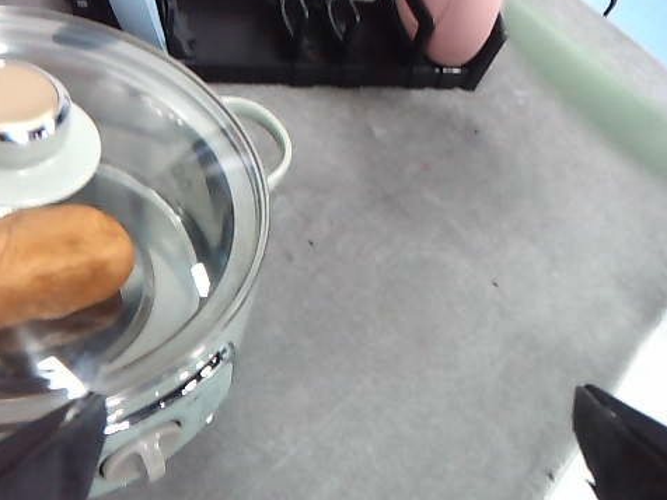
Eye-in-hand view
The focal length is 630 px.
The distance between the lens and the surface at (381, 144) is 0.608 m.
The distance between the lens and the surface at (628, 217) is 0.656 m.
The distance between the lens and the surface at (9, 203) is 0.268 m.
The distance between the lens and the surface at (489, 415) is 0.472 m.
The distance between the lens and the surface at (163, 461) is 0.296 m.
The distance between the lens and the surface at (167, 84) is 0.378 m.
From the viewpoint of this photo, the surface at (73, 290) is 0.342 m away.
